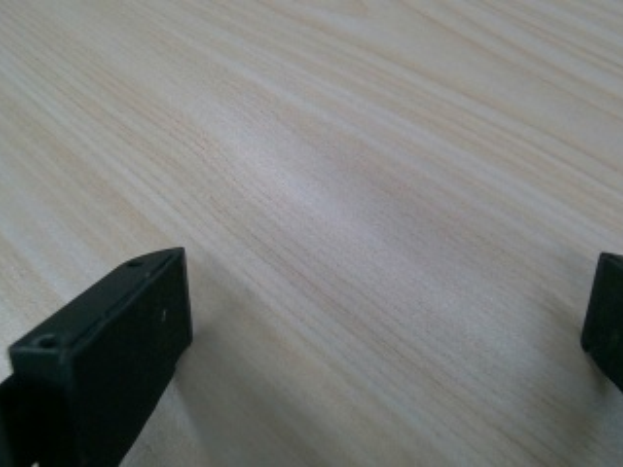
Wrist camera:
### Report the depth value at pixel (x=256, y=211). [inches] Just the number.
4.6

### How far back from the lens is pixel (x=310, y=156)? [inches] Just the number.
4.8

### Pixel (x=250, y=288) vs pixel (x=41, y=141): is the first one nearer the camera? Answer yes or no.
Yes

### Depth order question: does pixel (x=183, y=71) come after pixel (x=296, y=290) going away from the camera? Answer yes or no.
Yes

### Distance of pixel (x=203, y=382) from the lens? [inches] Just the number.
3.8

